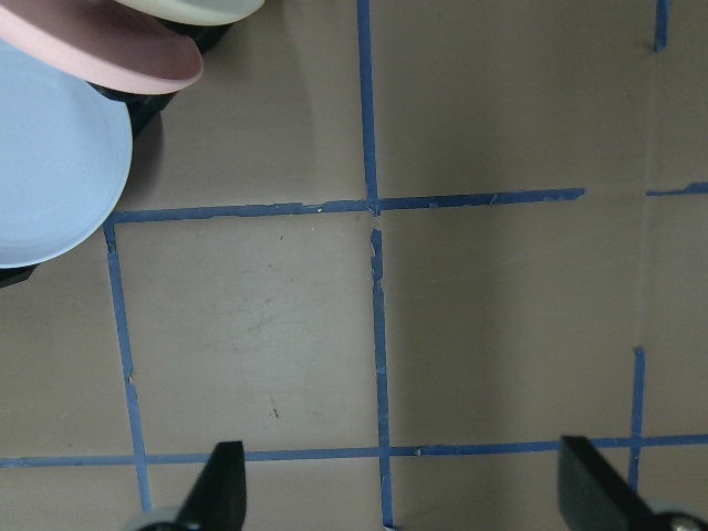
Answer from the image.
Quick one: depth of the point at x=434, y=436? Roughly is fine. Answer: Looks like 0.49 m.
How far back from the lens is the point at x=329, y=475? Roughly is fine. Answer: 0.50 m, roughly.
Quick one: depth of the point at x=485, y=345? Roughly is fine. Answer: About 0.48 m.
Tell me the distance from the camera to the point at x=310, y=460. Roughly is fine. Answer: Estimated at 0.50 m.
At what distance from the camera does the point at x=469, y=496 appear? Roughly is fine. Answer: I'd estimate 0.51 m.
What's the distance from my viewpoint to the point at x=500, y=191? Roughly is fine. Answer: 0.45 m.
Is the point at x=457, y=492 more than 0.3 m from where the picture was taken? Answer yes or no. Answer: Yes.
